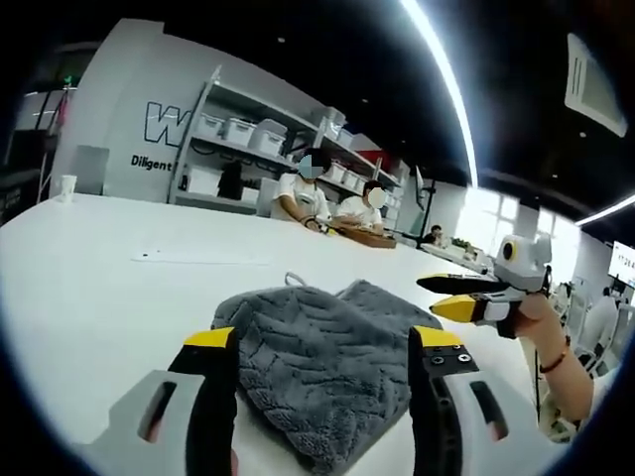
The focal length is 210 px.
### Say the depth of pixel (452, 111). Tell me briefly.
Close to 7 feet.

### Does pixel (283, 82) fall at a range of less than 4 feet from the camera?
no

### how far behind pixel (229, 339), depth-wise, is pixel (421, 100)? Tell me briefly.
Pixel (421, 100) sits 7 feet further back.

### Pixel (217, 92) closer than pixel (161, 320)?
no

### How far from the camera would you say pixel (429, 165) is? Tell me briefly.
Approximately 15 feet.

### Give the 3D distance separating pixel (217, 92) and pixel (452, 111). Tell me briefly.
Estimated: 10 feet.

